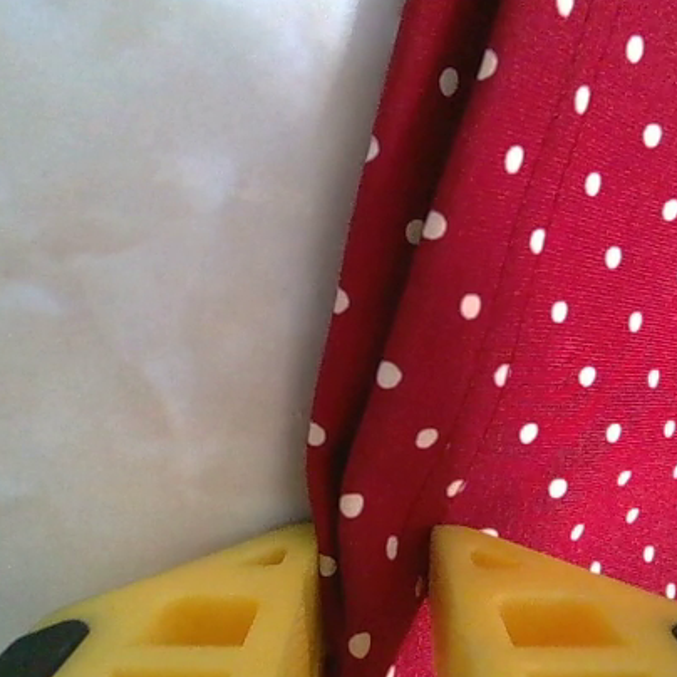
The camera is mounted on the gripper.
Measured against the claw, the cloth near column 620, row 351 lies right.
